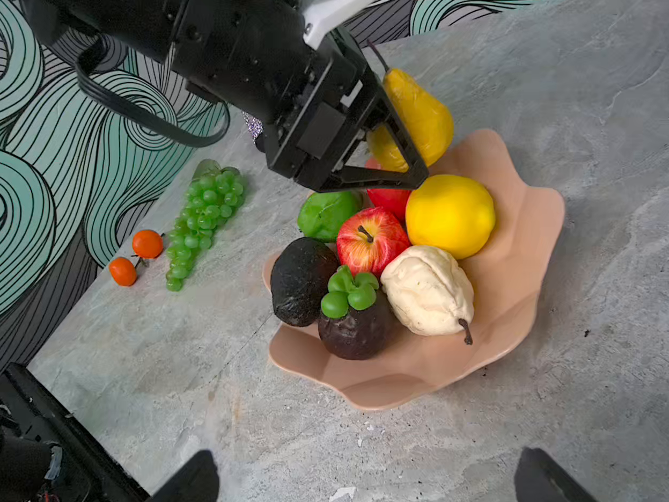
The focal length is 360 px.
Prompt: Compared with the spot now at the image centre, does the lemon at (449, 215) slip out of the picture earlier or later when the camera turns right?
Options: later | earlier
Response: later

Prompt: Taking the top-left corner as the origin, which would have the minimum y pixel coordinate, the lemon or the wrinkled yellow fruit at (427, 121)?
Options: the lemon | the wrinkled yellow fruit
Response: the wrinkled yellow fruit

Prompt: Looking at a transparency of this image from its reverse side, is the lemon to the right or left?
Options: left | right
Response: left

Prompt: If the photo were read like a map with north at the top, which of the lemon or the wrinkled yellow fruit at (427, 121) would be further north?
Options: the wrinkled yellow fruit | the lemon
Response: the wrinkled yellow fruit

